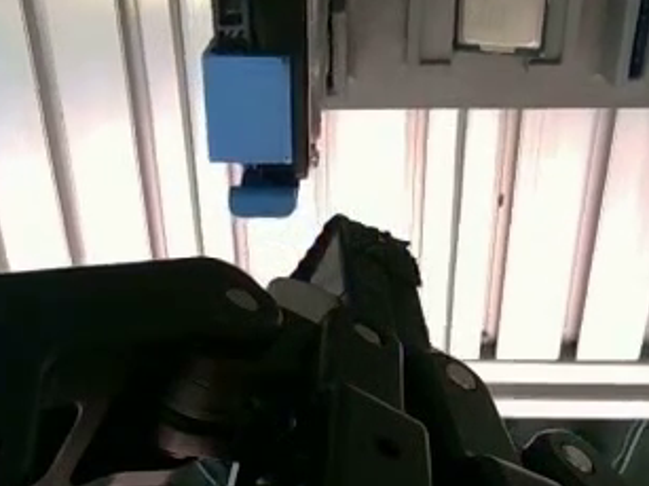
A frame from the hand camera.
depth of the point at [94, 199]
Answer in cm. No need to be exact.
Looks like 39 cm.
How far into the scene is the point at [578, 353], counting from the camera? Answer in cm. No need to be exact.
It's 42 cm away.
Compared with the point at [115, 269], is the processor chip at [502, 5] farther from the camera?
Yes.
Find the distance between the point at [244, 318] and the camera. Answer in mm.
I'd say 109 mm.
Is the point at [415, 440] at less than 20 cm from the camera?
Yes.
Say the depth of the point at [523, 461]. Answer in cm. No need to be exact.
I'd estimate 12 cm.
